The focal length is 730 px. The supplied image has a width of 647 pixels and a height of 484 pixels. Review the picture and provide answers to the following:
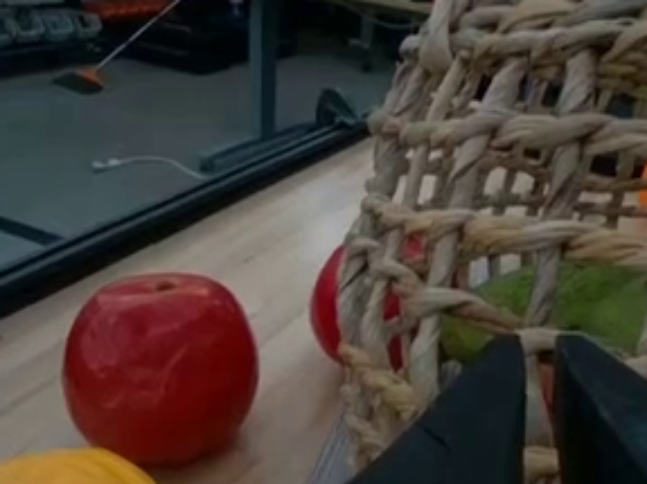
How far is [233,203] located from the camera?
62.7cm

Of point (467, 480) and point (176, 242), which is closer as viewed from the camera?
point (467, 480)

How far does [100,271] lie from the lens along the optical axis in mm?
498

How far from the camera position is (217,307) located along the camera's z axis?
33.3 centimetres

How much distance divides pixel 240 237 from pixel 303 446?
0.795 ft

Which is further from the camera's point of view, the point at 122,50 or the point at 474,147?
the point at 122,50

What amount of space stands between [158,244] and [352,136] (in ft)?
1.054

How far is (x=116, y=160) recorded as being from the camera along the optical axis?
2.814 meters

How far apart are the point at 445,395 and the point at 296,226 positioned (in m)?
0.518

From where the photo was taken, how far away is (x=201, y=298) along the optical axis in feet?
1.091

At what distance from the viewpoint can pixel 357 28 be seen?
4203mm

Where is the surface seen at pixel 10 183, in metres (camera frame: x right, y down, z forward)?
(-0.971, -0.186, 2.584)

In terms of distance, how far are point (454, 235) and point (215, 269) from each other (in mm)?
398

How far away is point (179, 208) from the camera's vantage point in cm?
57.2

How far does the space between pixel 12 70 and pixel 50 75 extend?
169 millimetres

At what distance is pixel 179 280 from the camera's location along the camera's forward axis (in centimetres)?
34.4

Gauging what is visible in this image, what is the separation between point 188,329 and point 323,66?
3686 millimetres

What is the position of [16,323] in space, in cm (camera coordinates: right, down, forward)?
(-16.4, 4.5, 44.3)

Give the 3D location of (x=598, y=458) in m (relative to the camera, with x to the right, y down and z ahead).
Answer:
(0.031, 0.025, 0.078)

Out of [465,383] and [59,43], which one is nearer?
[465,383]

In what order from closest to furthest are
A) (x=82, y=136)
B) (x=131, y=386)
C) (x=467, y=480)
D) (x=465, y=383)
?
(x=467, y=480) → (x=465, y=383) → (x=131, y=386) → (x=82, y=136)

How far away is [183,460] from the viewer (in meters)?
0.339

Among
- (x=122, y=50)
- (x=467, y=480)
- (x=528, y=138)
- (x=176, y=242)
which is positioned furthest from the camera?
(x=122, y=50)
